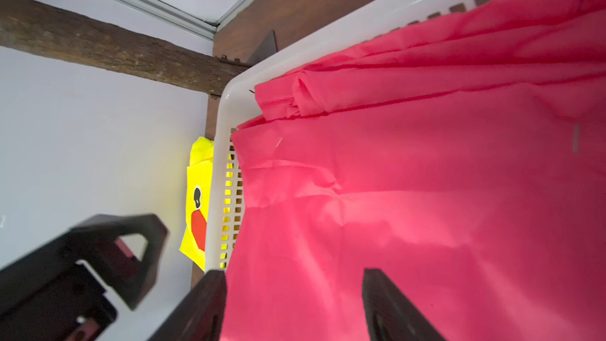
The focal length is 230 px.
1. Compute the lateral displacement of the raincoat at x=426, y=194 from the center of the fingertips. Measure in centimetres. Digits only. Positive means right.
8.1
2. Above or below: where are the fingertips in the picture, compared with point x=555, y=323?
above
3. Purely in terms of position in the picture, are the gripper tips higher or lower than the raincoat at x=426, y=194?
lower
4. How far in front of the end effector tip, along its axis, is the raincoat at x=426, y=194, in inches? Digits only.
2.0
